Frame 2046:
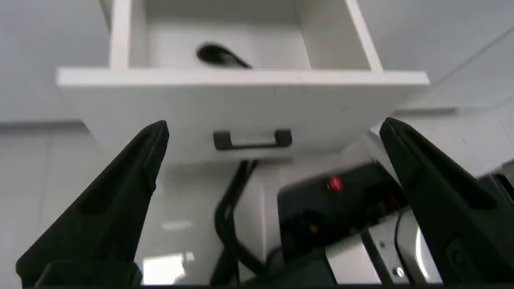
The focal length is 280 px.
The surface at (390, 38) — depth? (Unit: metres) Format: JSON {"result_m": 0.550}
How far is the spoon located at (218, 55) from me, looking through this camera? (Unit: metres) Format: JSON {"result_m": 0.476}
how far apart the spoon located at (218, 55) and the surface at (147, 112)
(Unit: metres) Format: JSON {"result_m": 0.232}
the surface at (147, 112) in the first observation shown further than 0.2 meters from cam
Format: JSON {"result": true}
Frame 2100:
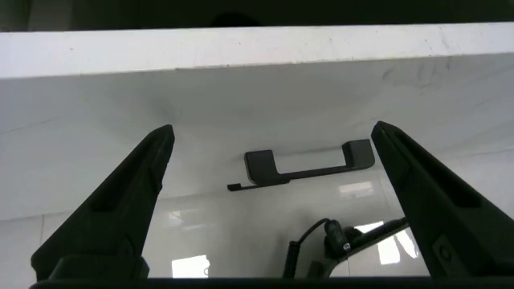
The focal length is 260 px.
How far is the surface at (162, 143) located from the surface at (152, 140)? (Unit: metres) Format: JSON {"result_m": 0.004}
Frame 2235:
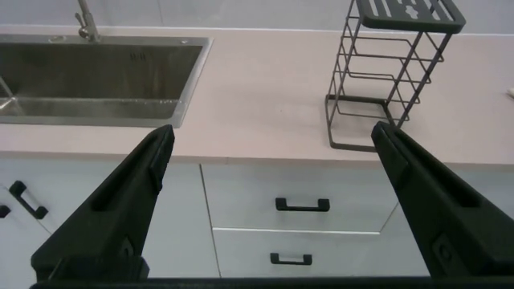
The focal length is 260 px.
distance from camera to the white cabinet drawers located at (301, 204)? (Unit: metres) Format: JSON {"result_m": 0.517}
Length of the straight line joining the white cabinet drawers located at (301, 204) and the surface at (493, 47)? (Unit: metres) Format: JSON {"result_m": 0.801}
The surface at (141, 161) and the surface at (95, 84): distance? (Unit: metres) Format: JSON {"result_m": 0.879}
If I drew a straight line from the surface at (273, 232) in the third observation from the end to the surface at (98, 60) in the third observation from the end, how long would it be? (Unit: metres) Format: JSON {"result_m": 0.414}
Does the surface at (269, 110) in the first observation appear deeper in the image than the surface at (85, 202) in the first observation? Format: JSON {"result": true}
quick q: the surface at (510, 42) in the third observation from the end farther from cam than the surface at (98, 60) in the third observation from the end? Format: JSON {"result": true}
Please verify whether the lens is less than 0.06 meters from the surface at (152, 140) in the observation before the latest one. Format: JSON {"result": false}
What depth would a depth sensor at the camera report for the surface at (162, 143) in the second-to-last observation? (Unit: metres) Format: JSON {"result_m": 0.115}
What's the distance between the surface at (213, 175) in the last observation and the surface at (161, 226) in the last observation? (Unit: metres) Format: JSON {"result_m": 0.215}
